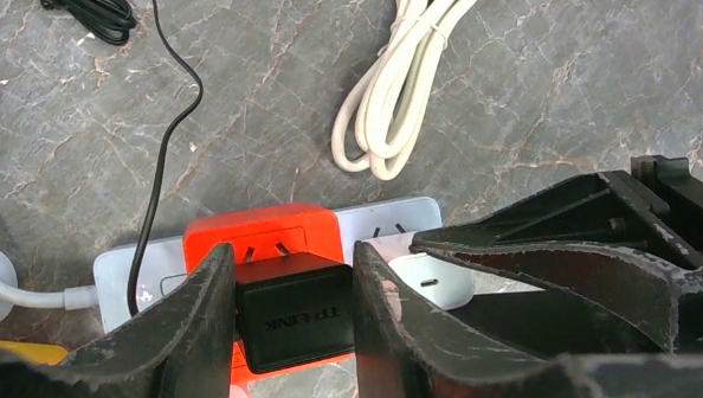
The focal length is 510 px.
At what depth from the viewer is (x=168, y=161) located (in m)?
0.257

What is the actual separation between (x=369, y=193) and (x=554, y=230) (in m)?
0.114

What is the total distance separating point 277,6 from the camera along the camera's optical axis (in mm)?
268

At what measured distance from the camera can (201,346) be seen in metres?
0.086

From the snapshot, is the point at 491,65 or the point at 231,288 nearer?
the point at 231,288

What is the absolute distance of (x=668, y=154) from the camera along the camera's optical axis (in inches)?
13.60

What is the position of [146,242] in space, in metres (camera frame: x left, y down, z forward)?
(0.101, 0.021, 0.241)

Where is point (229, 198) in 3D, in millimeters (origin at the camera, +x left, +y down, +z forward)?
(65, 0, 267)

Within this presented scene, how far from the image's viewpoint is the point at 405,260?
0.223m

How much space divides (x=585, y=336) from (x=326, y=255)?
9.9 cm

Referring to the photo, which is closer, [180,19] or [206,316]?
[206,316]

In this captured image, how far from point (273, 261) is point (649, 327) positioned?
0.108 meters

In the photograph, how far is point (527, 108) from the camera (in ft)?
1.031

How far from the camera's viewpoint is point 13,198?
9.30 inches

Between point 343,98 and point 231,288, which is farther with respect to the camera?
point 343,98

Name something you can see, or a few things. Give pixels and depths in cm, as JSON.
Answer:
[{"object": "white power strip", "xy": [114, 284], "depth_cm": 22.8}]

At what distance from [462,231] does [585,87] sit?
16.7 cm

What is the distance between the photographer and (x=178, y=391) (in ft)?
0.227
